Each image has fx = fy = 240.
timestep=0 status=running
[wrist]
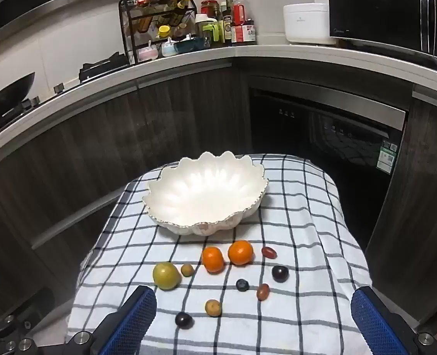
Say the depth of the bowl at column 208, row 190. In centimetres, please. About 61.7 centimetres.
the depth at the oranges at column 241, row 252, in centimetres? About 39.4 centimetres.
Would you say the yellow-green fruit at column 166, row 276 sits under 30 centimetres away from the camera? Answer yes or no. No.
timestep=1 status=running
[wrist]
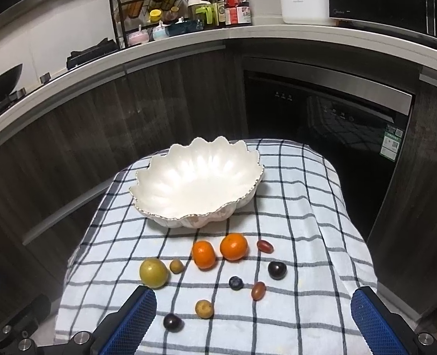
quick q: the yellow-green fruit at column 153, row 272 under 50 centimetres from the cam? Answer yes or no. Yes.
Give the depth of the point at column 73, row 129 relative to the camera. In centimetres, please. About 62.9 centimetres.
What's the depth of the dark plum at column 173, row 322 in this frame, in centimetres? About 28.3 centimetres.
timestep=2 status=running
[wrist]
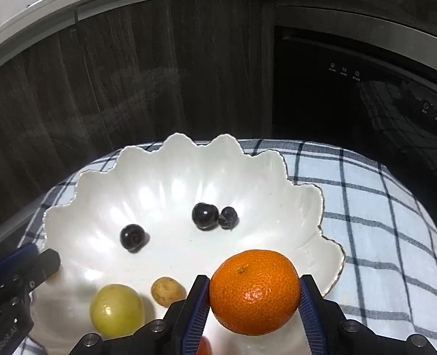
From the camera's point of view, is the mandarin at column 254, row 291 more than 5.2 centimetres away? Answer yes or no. Yes.
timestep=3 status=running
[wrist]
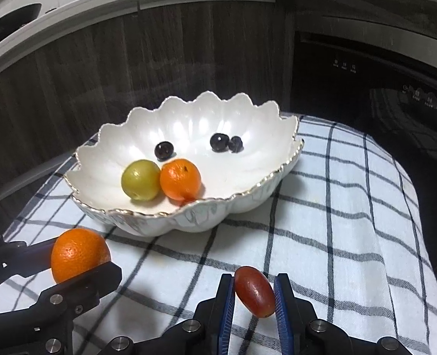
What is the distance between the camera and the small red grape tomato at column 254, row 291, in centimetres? About 10.6 centimetres.
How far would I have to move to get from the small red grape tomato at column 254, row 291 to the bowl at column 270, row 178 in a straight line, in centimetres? About 9.7 centimetres.
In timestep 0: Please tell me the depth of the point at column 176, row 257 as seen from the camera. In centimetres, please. About 45.0 centimetres.
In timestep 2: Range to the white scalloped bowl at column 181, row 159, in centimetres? About 28.0 centimetres.
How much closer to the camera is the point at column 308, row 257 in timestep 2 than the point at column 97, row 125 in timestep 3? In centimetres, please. 41.0 centimetres.
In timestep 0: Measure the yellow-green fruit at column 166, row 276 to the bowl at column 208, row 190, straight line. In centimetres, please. About 28.6 centimetres.
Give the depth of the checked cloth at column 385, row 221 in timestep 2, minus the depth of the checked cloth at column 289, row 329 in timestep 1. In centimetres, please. -4.0 centimetres.
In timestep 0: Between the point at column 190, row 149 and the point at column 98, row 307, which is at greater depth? The point at column 190, row 149.
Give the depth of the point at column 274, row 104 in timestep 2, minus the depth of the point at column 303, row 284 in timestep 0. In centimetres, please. 24.5 centimetres.
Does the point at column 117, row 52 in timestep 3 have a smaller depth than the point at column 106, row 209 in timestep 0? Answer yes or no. Yes.
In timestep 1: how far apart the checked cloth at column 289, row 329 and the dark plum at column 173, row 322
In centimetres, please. About 16.3 centimetres.
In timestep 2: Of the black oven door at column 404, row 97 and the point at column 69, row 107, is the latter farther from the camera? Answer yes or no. Yes.
